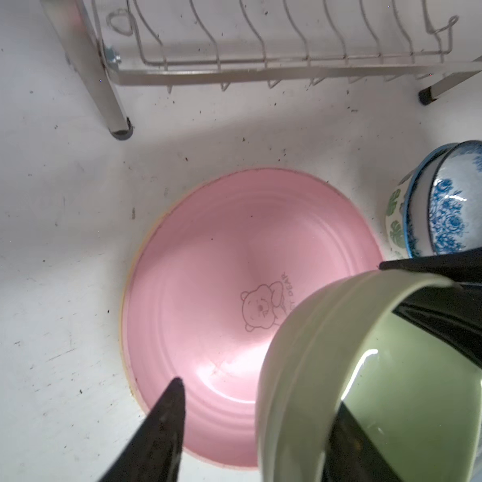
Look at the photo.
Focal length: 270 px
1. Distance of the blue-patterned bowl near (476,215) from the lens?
25.8 cm
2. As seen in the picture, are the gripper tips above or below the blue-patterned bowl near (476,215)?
Below
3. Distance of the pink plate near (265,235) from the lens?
21.5 cm
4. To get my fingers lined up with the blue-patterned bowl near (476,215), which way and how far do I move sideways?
Right by 22.2 cm
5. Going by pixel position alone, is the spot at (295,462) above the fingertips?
No
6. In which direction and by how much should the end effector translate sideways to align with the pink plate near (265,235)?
Right by 1.7 cm
